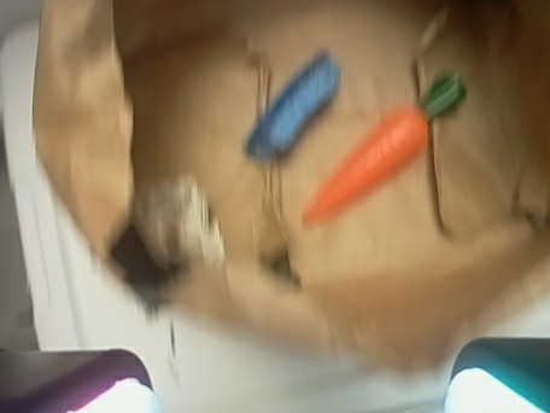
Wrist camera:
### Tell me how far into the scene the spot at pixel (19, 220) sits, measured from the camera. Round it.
Estimated at 10 inches.

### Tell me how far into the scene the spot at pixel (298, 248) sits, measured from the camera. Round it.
Estimated at 10 inches.

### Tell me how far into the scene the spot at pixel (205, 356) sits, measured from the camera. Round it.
Estimated at 10 inches.

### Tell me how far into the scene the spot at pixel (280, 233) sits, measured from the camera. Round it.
Estimated at 10 inches.

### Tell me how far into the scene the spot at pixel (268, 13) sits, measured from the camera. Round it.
Estimated at 10 inches.

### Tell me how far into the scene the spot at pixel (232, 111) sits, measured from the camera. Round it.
Estimated at 10 inches.

